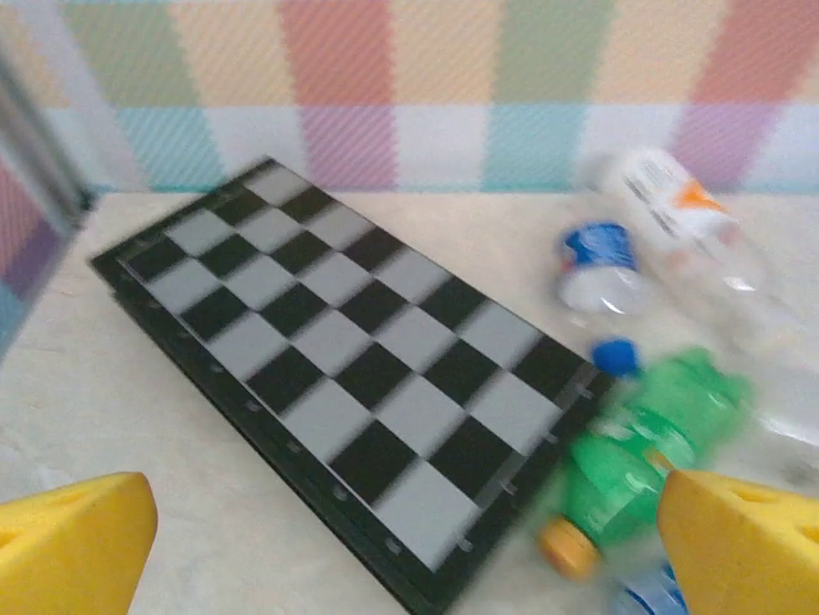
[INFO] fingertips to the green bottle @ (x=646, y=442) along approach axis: 14 cm
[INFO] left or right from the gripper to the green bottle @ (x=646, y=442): right
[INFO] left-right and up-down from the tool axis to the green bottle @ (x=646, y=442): right by 13 cm and down by 11 cm
